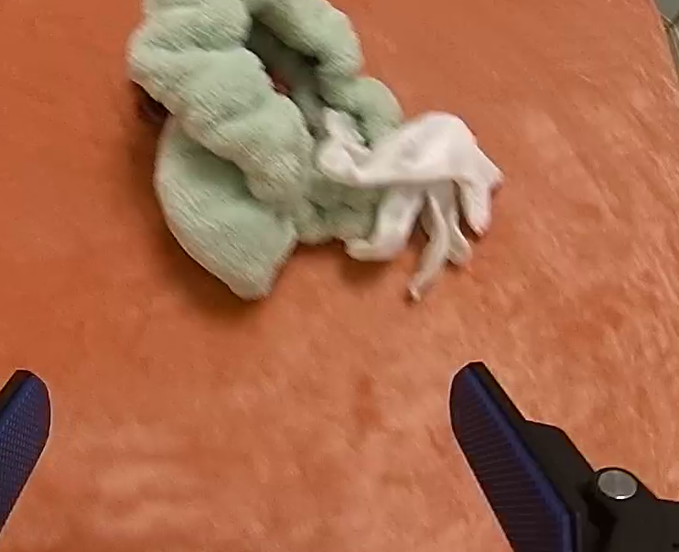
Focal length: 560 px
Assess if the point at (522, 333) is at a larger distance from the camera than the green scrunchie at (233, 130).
yes
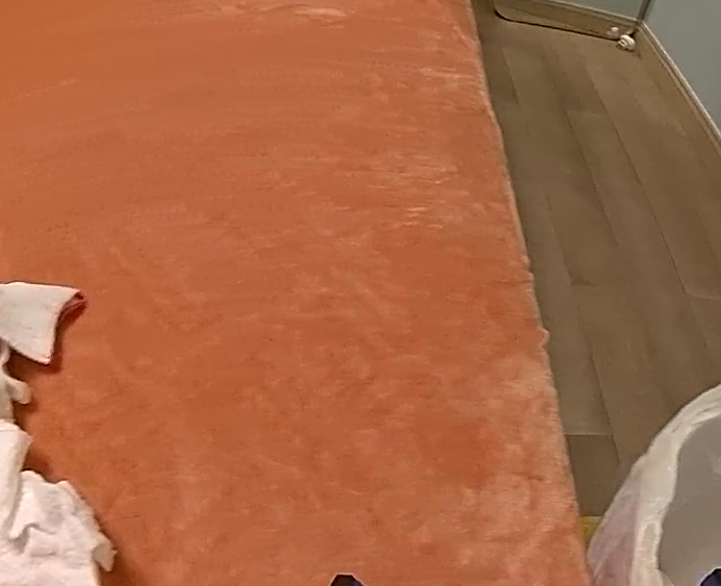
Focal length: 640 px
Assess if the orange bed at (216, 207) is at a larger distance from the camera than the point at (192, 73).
no
